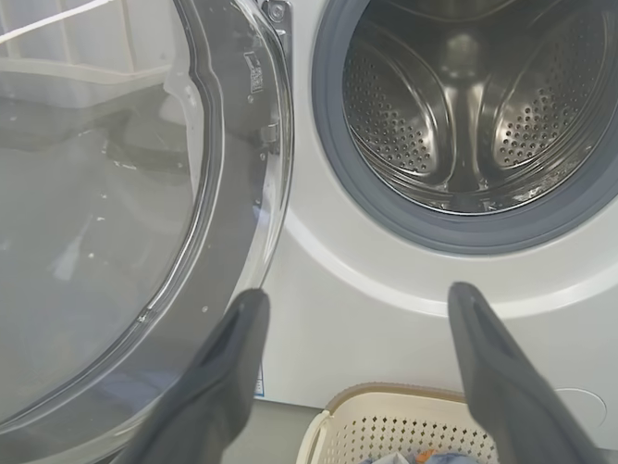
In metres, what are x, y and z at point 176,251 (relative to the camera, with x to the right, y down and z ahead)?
(-0.099, 0.014, 0.359)

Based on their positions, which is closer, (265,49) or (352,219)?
(265,49)

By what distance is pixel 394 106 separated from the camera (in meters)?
0.55

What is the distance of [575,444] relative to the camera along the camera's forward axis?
6.1cm

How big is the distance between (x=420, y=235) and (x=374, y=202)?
6.3 centimetres

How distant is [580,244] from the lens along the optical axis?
1.477 ft

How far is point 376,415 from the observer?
53.7cm

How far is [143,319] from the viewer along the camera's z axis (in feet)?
1.11

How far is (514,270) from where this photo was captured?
48.2 centimetres

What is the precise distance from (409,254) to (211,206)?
0.787 feet

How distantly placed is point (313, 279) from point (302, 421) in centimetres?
25.0

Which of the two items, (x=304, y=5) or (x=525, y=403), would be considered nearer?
(x=525, y=403)

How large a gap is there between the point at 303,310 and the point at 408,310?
0.402ft

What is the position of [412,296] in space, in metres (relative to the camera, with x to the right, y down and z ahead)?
(0.119, 0.075, 0.522)

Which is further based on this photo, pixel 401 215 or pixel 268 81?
pixel 401 215

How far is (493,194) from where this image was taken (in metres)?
0.50

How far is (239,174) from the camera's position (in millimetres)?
336
